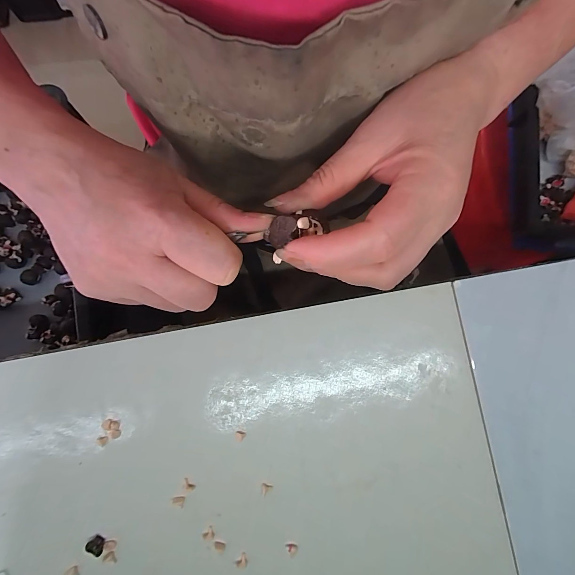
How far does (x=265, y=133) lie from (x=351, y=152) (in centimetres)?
5.0

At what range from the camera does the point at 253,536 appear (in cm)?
21.2

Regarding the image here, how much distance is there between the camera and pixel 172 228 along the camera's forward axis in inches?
5.53

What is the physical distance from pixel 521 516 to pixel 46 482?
0.33 metres

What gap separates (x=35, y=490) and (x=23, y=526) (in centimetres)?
2.3

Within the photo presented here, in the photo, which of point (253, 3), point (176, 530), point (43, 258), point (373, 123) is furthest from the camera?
point (43, 258)

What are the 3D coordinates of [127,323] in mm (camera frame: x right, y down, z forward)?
(-220, 49, 421)

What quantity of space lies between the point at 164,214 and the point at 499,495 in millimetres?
290

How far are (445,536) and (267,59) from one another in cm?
30.8

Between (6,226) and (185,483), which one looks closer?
(185,483)

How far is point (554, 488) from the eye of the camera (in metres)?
0.22

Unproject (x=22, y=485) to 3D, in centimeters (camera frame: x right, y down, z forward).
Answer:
(-18.2, 13.6, 21.0)

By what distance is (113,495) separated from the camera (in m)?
0.21

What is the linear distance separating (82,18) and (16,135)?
0.07 m

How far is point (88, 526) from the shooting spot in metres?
0.21

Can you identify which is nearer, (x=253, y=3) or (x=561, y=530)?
(x=253, y=3)

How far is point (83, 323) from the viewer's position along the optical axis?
406mm

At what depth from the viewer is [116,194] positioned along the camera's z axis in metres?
0.14

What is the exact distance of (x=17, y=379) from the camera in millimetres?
221

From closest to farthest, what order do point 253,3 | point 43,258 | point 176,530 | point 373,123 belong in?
point 253,3 → point 373,123 → point 176,530 → point 43,258

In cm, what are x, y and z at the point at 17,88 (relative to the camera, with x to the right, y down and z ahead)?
(-14.2, -10.4, 16.1)

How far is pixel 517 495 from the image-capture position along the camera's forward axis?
22.0cm

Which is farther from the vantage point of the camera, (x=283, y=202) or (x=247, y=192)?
(x=247, y=192)
